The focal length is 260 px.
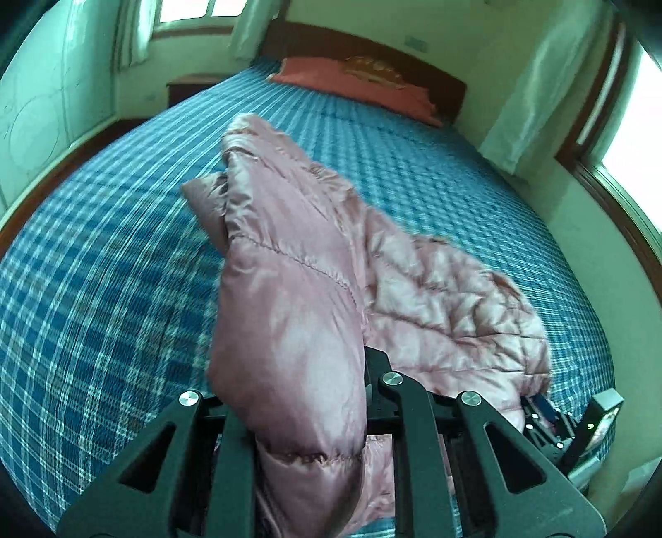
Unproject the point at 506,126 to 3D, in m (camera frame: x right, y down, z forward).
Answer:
(0.772, -0.638, 0.804)

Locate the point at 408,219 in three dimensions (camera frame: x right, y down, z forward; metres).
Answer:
(0.138, -0.094, 0.448)

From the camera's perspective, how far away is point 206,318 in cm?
22.5

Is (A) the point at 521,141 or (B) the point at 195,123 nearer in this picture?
(B) the point at 195,123

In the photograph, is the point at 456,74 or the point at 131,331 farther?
the point at 456,74

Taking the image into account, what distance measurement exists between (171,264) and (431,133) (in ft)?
4.120

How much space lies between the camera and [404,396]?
0.071 meters

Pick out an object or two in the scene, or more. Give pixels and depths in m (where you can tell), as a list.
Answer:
- nightstand [190, 84]: 1.118 m
- jacket [298, 314]

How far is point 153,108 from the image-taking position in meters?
1.414

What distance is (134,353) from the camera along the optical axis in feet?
0.572

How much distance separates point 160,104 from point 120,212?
6.679 ft

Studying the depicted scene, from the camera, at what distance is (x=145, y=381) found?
16.4 cm

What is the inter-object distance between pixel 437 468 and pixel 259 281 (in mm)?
69

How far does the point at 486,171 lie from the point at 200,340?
1.231m

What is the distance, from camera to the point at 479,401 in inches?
2.53

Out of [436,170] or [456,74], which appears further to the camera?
[456,74]

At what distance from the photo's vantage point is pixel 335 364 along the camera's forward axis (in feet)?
0.225

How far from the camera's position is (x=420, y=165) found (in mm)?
671
